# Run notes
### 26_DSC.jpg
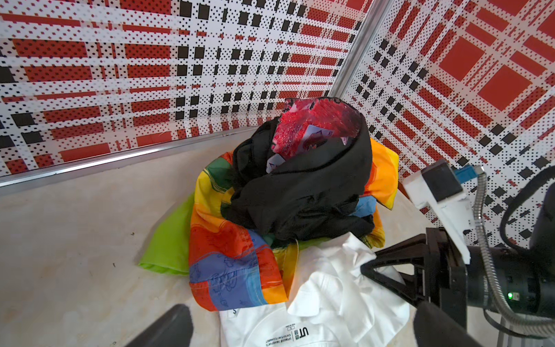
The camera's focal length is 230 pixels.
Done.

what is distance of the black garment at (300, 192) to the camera 30.0 cm
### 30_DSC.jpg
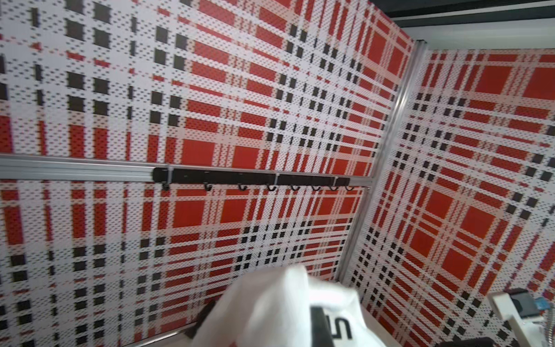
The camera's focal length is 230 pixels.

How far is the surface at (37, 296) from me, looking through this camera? 50.0 cm
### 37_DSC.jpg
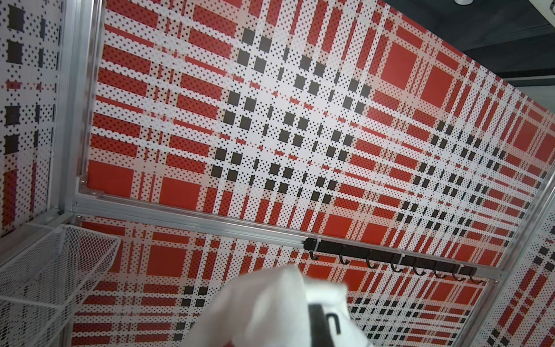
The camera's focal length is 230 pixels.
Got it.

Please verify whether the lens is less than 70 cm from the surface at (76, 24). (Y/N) Y
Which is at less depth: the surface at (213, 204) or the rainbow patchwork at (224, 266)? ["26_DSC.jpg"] The rainbow patchwork at (224, 266)
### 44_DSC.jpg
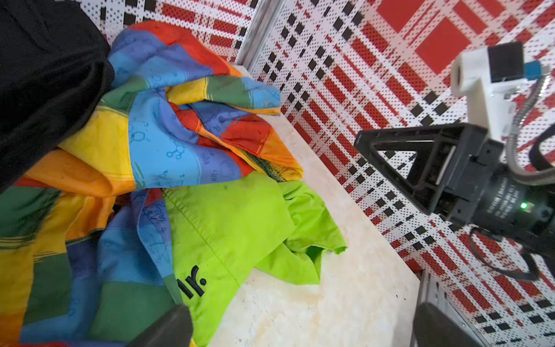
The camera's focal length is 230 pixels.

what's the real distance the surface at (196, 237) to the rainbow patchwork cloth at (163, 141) 10.5 cm
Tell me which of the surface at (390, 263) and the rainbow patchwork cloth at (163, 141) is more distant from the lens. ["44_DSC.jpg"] The surface at (390, 263)
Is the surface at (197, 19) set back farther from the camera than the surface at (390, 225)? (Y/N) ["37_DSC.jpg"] N
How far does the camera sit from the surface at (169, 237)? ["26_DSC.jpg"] 37.4 cm
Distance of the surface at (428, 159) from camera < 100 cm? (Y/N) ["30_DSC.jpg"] Y
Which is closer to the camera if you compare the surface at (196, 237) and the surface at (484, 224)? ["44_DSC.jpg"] The surface at (484, 224)
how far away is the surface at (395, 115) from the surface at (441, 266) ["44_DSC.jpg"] 37.3 cm
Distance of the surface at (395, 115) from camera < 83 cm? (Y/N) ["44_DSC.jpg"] Y
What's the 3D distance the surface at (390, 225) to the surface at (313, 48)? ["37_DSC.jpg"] 44.8 cm
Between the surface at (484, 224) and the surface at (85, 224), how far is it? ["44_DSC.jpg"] 35.4 cm
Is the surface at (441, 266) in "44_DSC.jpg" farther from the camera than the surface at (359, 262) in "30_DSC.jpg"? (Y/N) N
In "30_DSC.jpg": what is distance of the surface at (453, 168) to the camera 68.9 cm
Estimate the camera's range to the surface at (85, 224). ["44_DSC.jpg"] 23.7 cm
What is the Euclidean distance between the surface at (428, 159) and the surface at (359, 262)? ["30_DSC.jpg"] 48.6 cm
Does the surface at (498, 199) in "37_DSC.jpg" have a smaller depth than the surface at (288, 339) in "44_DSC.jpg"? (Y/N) N
